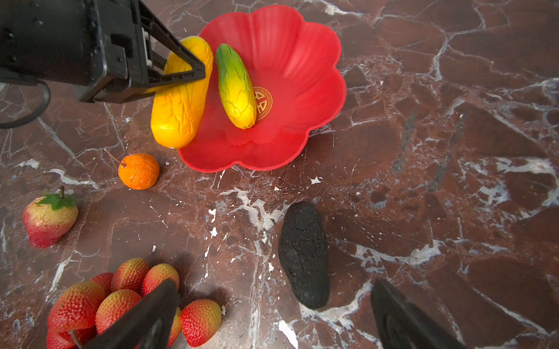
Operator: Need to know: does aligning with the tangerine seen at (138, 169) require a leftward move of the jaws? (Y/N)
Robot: Y
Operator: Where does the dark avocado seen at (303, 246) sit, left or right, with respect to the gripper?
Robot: From the hand's current position, the dark avocado seen at (303, 246) is to the right.
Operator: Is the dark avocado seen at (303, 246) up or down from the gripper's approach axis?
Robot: To aim directly at the dark avocado seen at (303, 246), the end effector must shift, in its own frame, down.
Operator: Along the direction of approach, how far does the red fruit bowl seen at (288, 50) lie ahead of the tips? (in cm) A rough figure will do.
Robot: The approach depth from the fingertips to the red fruit bowl seen at (288, 50) is about 28 cm.
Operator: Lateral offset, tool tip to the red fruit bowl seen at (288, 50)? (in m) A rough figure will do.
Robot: To line the gripper up with the red fruit bowl seen at (288, 50), it needs to move 0.03 m to the right.
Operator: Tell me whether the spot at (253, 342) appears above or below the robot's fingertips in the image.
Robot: The spot at (253, 342) appears below the robot's fingertips in the image.
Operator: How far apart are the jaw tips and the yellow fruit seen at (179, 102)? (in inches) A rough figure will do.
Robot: The distance separating the yellow fruit seen at (179, 102) from the fingertips is 8 in.
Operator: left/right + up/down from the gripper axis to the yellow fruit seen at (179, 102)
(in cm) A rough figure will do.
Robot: To center the yellow fruit seen at (179, 102) on the tool axis, the gripper moves 10 cm to the left and 6 cm up.
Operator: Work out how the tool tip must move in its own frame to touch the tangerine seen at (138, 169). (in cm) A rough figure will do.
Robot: Measured from the fingertips in the gripper's frame, the tangerine seen at (138, 169) lies 17 cm to the left, 2 cm down and 17 cm forward.
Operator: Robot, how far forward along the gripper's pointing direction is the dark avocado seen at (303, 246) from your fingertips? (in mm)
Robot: The dark avocado seen at (303, 246) lies ahead of the gripper tips, along the gripper axis, by 73 mm.
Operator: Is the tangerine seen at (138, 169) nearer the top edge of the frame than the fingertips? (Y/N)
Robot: Y.
